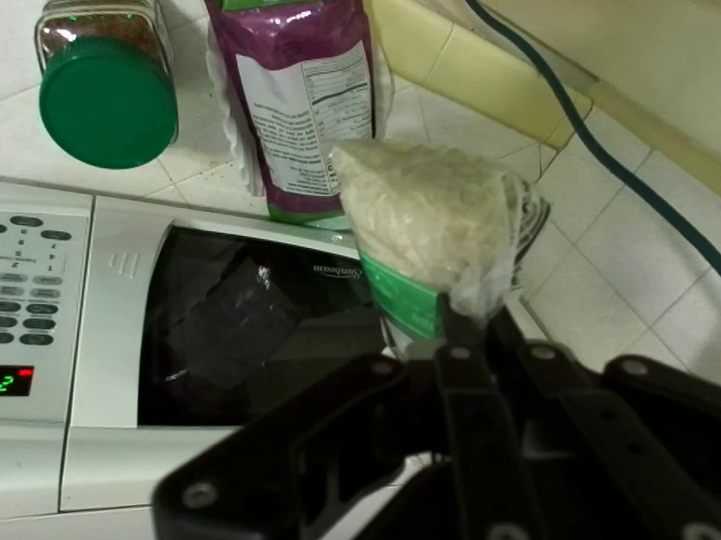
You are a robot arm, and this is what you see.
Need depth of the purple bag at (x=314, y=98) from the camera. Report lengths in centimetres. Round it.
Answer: 38 centimetres.
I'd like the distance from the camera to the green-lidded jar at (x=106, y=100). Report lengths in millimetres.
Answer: 290 millimetres.
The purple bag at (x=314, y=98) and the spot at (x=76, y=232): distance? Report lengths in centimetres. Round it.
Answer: 19 centimetres.
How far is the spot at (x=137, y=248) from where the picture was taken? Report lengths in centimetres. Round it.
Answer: 38 centimetres.
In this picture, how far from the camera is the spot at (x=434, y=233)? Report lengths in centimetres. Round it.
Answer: 15 centimetres.
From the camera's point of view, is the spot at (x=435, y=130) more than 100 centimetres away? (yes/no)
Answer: No.
